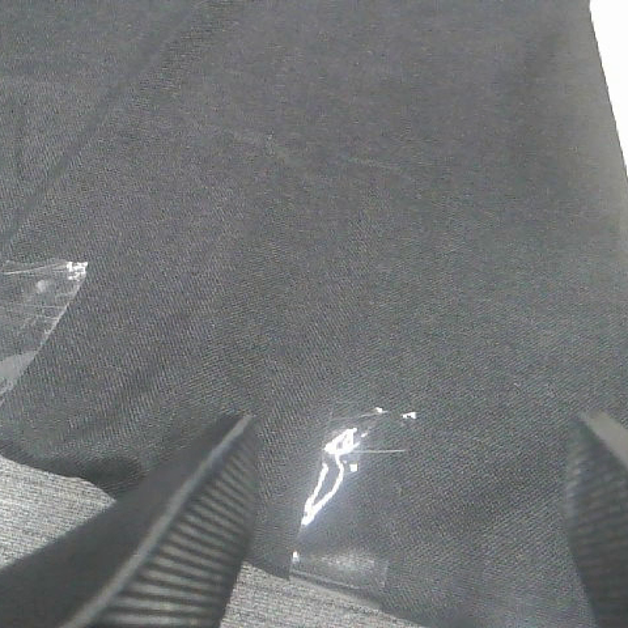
After going 40 centimetres forward, am I still short of the black table cloth at (386, 196)?
1. No 2. Yes
=> 1. No
The gripper needs to line up with the black table cloth at (386, 196); what side-to-side move does that take?
=> Left 0.9 centimetres
